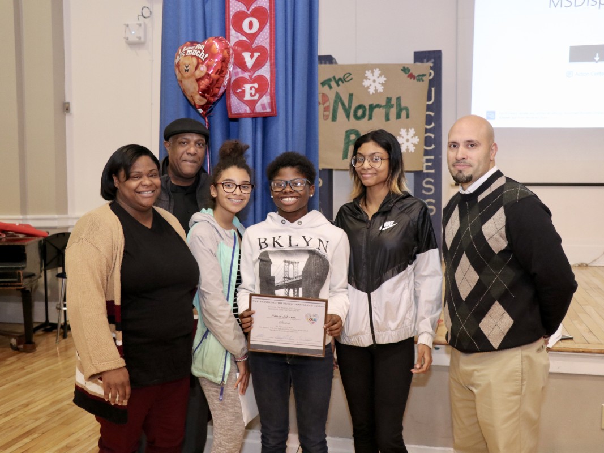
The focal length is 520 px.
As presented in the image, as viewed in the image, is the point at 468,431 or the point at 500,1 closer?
the point at 468,431

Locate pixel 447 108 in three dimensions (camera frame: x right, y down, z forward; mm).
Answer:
(1311, -1064, 4676)

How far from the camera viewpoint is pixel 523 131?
15.4 feet

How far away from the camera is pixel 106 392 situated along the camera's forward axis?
1.58 m

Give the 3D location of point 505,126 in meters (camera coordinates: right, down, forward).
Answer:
(1.85, -0.91, 4.71)

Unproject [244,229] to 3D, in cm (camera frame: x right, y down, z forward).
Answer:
(-24, 1, 212)

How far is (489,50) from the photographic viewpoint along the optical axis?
4628 mm

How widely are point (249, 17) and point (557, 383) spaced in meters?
2.27

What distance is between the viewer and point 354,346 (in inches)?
75.4

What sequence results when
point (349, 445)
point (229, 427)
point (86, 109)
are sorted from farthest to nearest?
point (86, 109) > point (349, 445) > point (229, 427)

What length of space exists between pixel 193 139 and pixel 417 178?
9.43 feet

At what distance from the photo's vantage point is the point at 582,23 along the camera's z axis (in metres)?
4.42

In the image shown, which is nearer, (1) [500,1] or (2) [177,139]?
(2) [177,139]

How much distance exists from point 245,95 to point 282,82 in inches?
7.2

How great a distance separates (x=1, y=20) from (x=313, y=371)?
461 cm

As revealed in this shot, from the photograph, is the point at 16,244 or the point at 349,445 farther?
the point at 16,244

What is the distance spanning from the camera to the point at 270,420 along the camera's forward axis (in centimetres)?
186

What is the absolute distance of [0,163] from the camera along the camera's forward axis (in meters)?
4.79

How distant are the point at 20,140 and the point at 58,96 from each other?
1.74 feet

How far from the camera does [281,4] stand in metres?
2.39

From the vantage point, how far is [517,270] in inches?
67.9

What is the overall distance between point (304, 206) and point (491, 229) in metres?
0.65

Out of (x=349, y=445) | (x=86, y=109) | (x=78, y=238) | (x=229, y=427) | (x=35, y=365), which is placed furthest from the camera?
(x=86, y=109)
